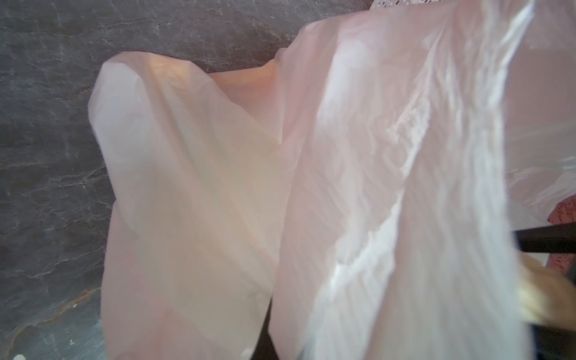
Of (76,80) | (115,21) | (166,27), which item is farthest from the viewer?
(166,27)

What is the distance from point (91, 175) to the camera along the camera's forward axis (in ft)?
0.588

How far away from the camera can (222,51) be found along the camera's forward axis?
259 mm

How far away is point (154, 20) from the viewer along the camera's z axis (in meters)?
0.226

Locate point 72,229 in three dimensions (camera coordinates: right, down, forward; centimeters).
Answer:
(-17.8, 3.9, 16.8)

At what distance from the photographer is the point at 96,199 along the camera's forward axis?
178 millimetres

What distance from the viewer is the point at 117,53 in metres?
0.204

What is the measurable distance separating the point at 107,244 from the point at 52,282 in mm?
40

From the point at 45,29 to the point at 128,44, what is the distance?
60 mm

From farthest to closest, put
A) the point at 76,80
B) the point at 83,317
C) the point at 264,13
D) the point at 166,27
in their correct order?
1. the point at 264,13
2. the point at 166,27
3. the point at 76,80
4. the point at 83,317

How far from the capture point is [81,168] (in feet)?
0.579

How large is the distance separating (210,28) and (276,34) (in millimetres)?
98

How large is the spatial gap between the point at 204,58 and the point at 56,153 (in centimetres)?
16.9

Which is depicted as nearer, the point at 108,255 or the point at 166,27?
the point at 108,255

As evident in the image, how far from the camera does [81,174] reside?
0.577ft

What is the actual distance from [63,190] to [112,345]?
12.4 centimetres

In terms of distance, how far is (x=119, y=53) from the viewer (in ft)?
0.672

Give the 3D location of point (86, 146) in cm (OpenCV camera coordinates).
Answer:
(-17.8, -2.7, 18.1)

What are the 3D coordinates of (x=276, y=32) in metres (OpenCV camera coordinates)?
(-0.014, -0.206, 0.306)

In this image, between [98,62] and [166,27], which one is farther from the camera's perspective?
[166,27]

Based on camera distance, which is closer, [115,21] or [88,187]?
[88,187]

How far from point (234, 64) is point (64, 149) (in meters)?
0.191

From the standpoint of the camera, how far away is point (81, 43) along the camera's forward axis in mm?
191
